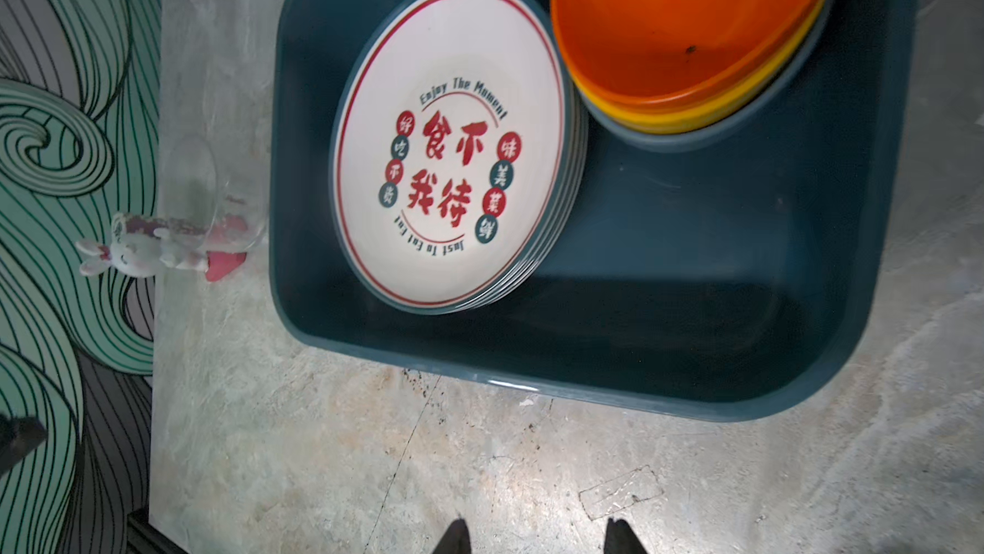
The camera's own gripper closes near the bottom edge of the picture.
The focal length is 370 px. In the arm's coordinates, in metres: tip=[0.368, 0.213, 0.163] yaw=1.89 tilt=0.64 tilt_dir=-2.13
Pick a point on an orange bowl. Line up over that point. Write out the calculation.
Orange bowl: at (656, 56)
Going straight down, the gripper lands at: (639, 414)
Gap right in the picture ~ 0.018 m
Gap up in the picture ~ 0.175 m
Picture right, in the arm's axes = (cos(yaw), sin(yaw)) = (cos(1.89), sin(1.89)) = (-0.314, 0.949)
Picture up, in the arm's axes = (-sin(yaw), cos(yaw)) = (-0.949, -0.314)
Move = gap right * picture right + gap up * picture up = 0.018 * (-0.314, 0.949) + 0.175 * (-0.949, -0.314) = (-0.172, -0.038) m
Target = tip + move = (0.368, 0.213) + (-0.172, -0.038) = (0.196, 0.175) m
Distance to move = sqrt((-0.172)**2 + (-0.038)**2) = 0.176 m
Lined up to begin with (within 0.02 m)? 0.176 >= 0.02, so no
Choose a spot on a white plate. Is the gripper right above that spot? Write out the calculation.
White plate: at (452, 106)
Going straight down, the gripper lands at: (639, 414)
Gap right in the picture ~ -0.117 m
Gap up in the picture ~ 0.193 m
Picture right, in the arm's axes = (cos(yaw), sin(yaw)) = (cos(1.89), sin(1.89)) = (-0.314, 0.949)
Picture up, in the arm's axes = (-sin(yaw), cos(yaw)) = (-0.949, -0.314)
Move = gap right * picture right + gap up * picture up = -0.117 * (-0.314, 0.949) + 0.193 * (-0.949, -0.314) = (-0.146, -0.172) m
Target = tip + move = (0.368, 0.213) + (-0.146, -0.172) = (0.222, 0.041) m
Distance to move = sqrt((-0.146)**2 + (-0.172)**2) = 0.226 m
Lined up (within 0.02 m)? 0.226 >= 0.02, so no
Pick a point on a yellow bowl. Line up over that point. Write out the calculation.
Yellow bowl: at (715, 108)
Going straight down, the gripper lands at: (639, 414)
Gap right in the picture ~ 0.044 m
Gap up in the picture ~ 0.135 m
Picture right, in the arm's axes = (cos(yaw), sin(yaw)) = (cos(1.89), sin(1.89)) = (-0.314, 0.949)
Picture up, in the arm's axes = (-sin(yaw), cos(yaw)) = (-0.949, -0.314)
Move = gap right * picture right + gap up * picture up = 0.044 * (-0.314, 0.949) + 0.135 * (-0.949, -0.314) = (-0.142, -0.001) m
Target = tip + move = (0.368, 0.213) + (-0.142, -0.001) = (0.226, 0.212) m
Distance to move = sqrt((-0.142)**2 + (-0.001)**2) = 0.142 m
Lined up to begin with (within 0.02 m)? 0.142 >= 0.02, so no
